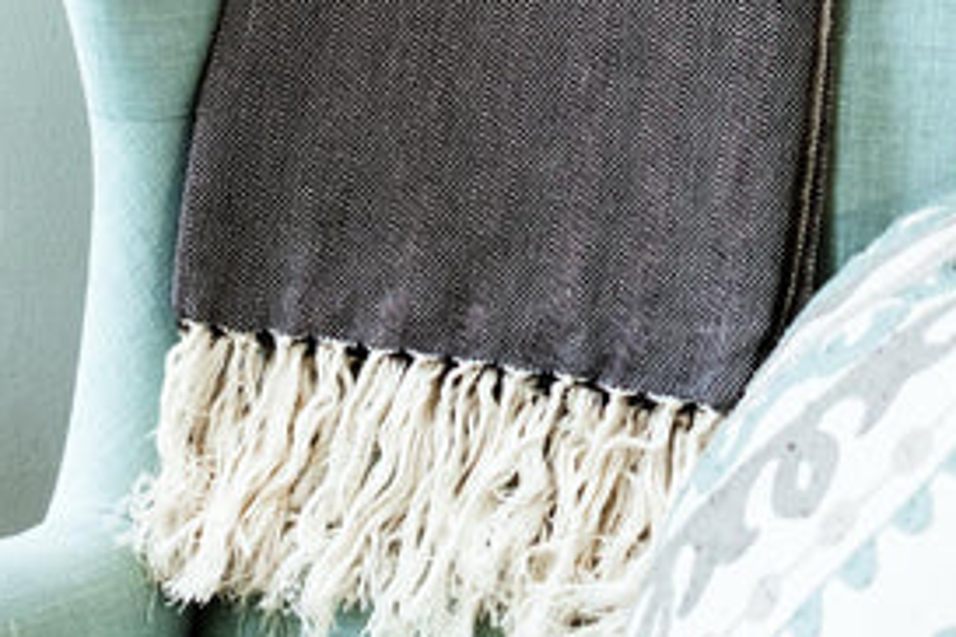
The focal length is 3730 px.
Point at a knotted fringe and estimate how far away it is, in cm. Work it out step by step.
Position in the image: (407, 502)
Edge pixels: (162, 460), (653, 530)
Size in pixels = √((653 - 162)² + (530 - 460)²) = 496 px
Actual size ≈ 22.6 cm
Distance = focal length · actual size / size in pixels = 3730 · 22.6 / 496 = 170.0 cm
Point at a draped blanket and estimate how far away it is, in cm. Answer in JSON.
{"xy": [516, 15], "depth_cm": 171.8}
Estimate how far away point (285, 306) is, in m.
1.734
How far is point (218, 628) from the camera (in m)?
1.758
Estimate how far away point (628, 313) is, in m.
1.688
